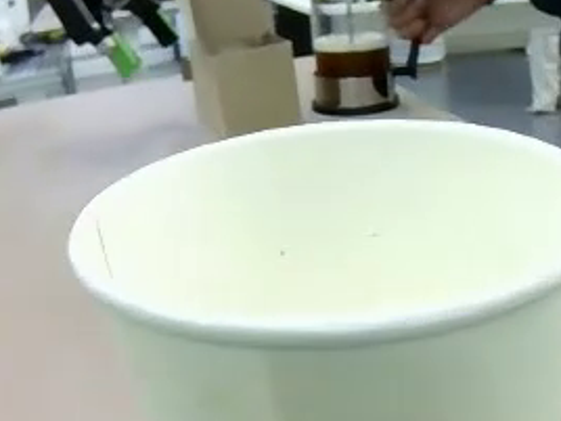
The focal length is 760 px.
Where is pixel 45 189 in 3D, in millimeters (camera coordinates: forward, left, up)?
(697, 222, 21)

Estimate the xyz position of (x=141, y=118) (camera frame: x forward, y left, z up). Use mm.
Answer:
(924, 171, 114)

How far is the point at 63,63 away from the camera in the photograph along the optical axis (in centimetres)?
243.0

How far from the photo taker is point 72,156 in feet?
2.614

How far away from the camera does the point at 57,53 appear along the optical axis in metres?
2.608

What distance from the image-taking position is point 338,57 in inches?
31.96

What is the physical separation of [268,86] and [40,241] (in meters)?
0.295

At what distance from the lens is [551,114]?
12.815 ft

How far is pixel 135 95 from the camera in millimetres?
1050

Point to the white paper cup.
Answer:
[350,411]

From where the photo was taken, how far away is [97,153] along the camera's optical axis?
2.581ft

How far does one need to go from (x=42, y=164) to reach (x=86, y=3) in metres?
0.187

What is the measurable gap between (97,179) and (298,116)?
0.215 m

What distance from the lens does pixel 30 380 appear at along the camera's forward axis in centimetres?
39.0
